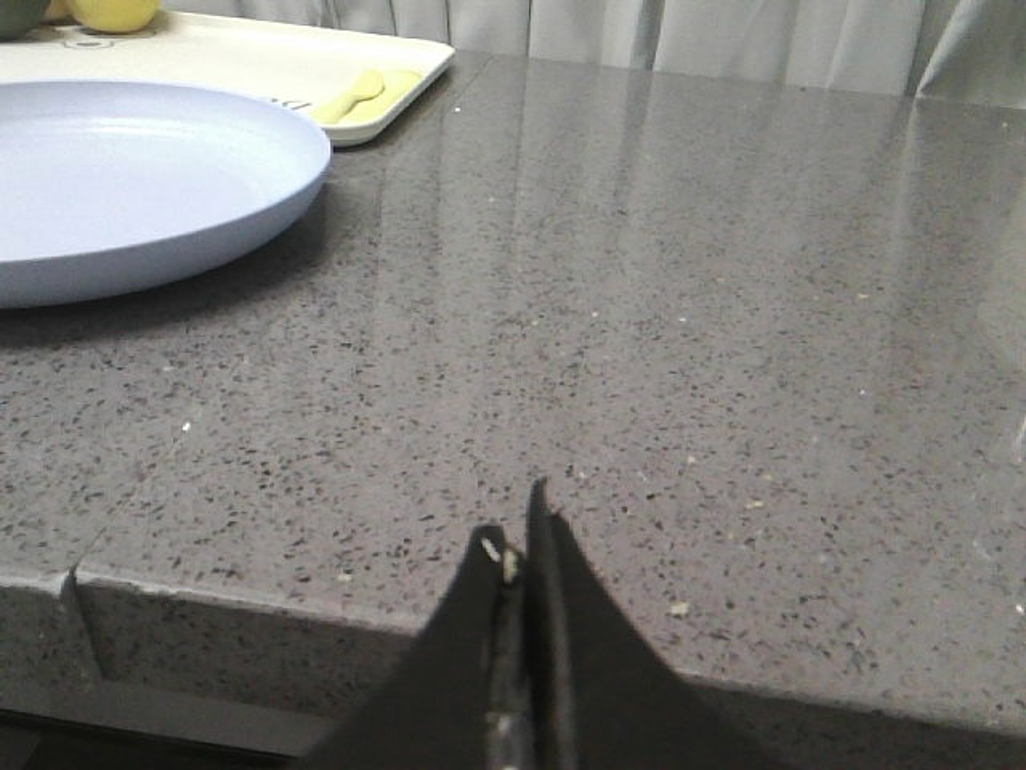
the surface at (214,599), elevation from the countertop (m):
0.000
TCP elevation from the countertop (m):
0.055
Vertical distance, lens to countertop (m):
0.144
